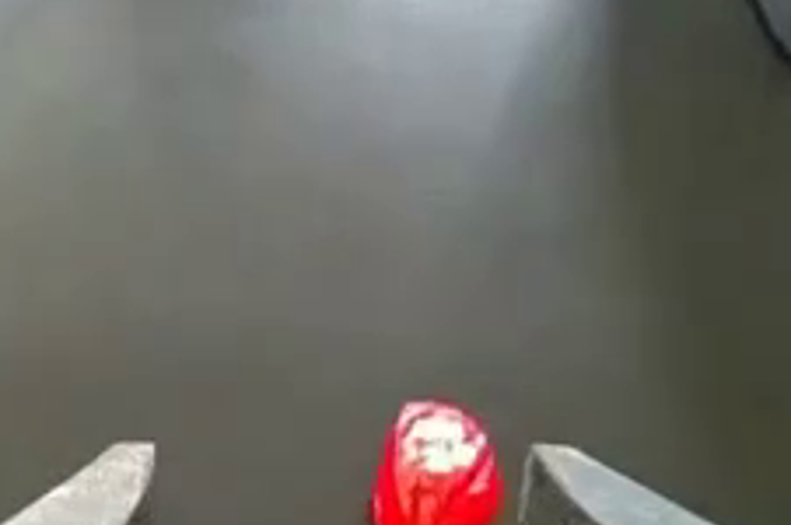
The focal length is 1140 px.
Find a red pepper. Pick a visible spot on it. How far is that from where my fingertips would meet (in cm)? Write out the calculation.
Where the fingertips would meet: pixel (353, 493), depth ≈ 11.0 cm
Red pepper: pixel (435, 495), depth ≈ 24.5 cm
Ahead = object depth - fingertip depth = 24.5 - 11.0 = 13.5 cm
Right of the fingertips ≈ 3.0 cm
Down from the fingertips ≈ 2.4 cm
Distance = √(ahead² + right² + down²) = √(13.5² + 3.0² + 2.4²) = 14.0 cm
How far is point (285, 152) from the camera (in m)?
0.320
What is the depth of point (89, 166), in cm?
30.9
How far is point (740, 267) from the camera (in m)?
0.316
